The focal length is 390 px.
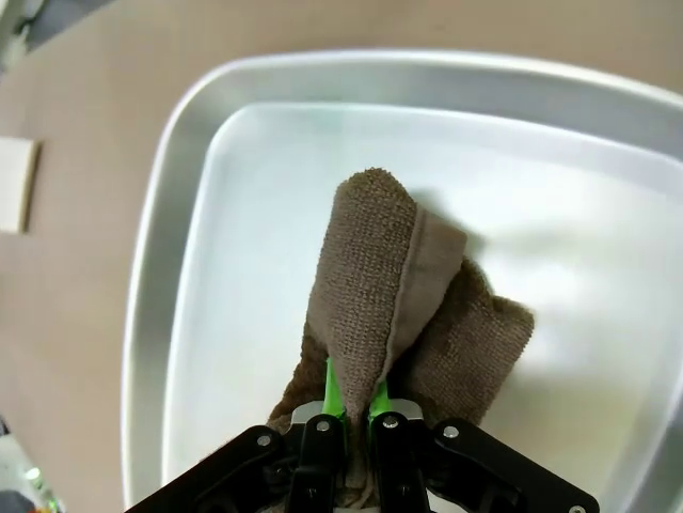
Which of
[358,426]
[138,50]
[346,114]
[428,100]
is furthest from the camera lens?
[138,50]

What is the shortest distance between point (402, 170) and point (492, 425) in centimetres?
11.6

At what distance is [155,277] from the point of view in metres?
0.20

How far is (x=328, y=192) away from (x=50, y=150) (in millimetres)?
353

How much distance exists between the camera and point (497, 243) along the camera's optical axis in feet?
0.48

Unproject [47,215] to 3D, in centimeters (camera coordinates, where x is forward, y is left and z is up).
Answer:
(31.9, 30.2, 5.0)

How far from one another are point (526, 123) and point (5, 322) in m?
0.60

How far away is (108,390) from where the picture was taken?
0.26 m

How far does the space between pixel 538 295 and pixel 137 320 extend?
0.673ft

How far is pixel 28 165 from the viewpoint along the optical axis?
1.079 ft

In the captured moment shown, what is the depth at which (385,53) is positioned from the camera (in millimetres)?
145

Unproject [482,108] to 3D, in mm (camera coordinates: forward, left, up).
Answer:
(147, -59, 65)

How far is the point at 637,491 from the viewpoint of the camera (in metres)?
0.11

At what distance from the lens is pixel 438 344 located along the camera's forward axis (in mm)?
127

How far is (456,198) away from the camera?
155 millimetres

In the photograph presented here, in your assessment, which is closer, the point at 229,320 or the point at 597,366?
the point at 597,366

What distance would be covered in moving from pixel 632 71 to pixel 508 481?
6.57 inches

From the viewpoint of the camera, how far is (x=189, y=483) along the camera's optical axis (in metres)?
0.07

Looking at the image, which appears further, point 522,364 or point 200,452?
point 200,452

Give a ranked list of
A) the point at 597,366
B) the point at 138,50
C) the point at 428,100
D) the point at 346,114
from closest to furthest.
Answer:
1. the point at 597,366
2. the point at 428,100
3. the point at 346,114
4. the point at 138,50

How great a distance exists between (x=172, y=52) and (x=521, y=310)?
27.7cm

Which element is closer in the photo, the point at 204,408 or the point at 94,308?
the point at 204,408

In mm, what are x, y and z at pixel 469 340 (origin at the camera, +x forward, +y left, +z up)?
(126, -43, -26)
